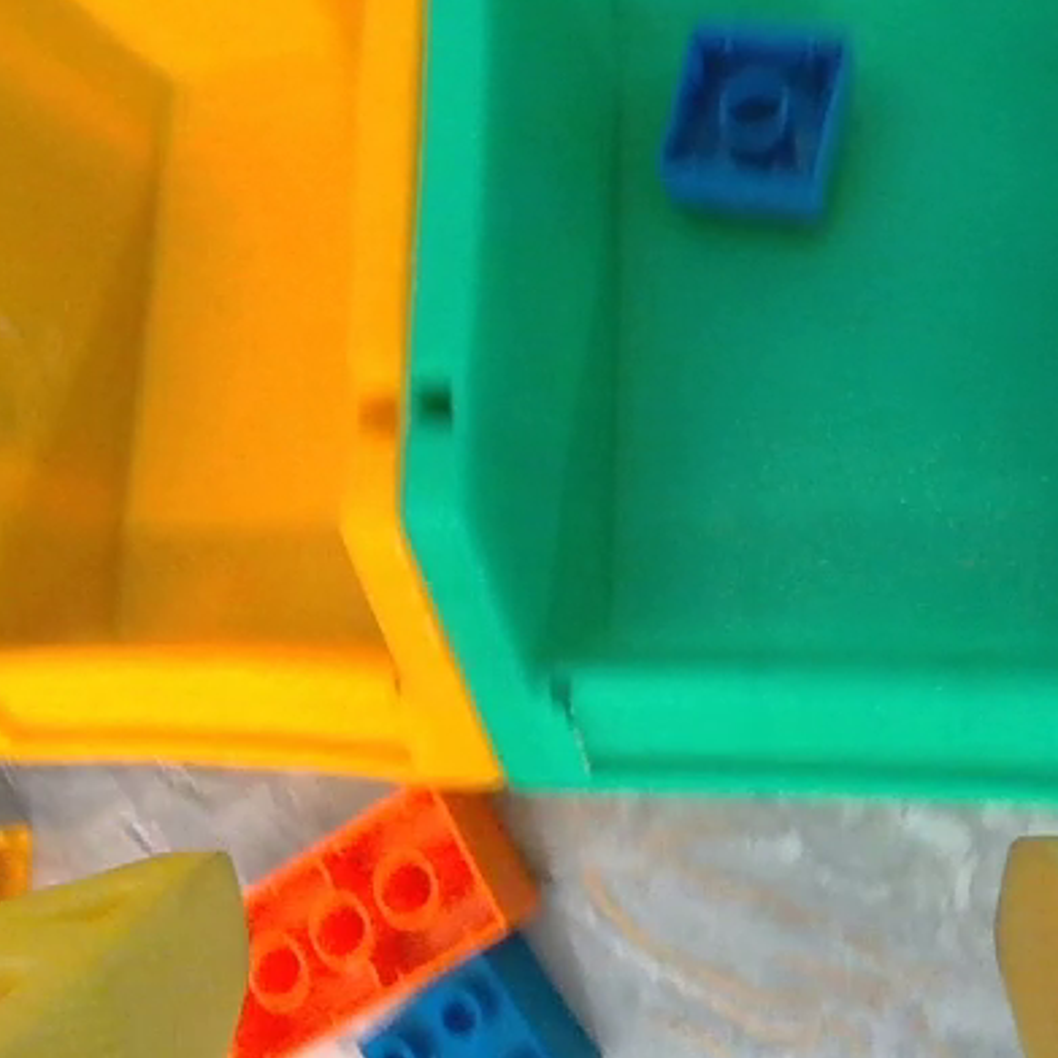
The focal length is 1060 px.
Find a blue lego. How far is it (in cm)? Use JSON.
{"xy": [759, 109], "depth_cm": 20.2}
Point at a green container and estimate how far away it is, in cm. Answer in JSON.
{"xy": [980, 483], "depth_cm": 20.0}
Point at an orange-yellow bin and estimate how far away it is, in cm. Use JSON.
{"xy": [79, 469], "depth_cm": 23.7}
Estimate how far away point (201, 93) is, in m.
0.26
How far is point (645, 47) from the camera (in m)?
0.23
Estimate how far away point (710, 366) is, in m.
0.22
